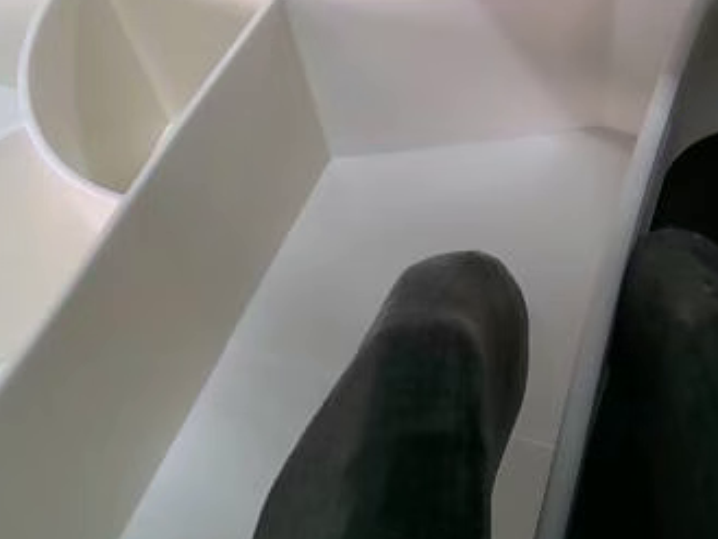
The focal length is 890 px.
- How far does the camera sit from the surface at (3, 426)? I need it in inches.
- 4 in, roughly.
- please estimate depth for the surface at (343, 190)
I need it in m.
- 0.17 m, roughly.
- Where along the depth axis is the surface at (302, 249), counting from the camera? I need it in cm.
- It's roughly 16 cm from the lens.
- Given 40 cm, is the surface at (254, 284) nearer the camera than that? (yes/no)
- yes
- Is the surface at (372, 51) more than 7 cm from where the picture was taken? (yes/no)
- yes
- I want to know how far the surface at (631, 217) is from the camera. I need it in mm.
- The camera is 106 mm from the surface at (631, 217).
